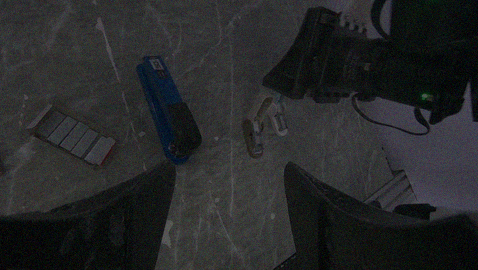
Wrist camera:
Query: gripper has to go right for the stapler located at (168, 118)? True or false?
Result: false
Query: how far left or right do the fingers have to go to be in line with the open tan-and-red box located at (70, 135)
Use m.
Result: left by 0.188 meters
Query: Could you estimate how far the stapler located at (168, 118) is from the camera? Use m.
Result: roughly 0.303 meters
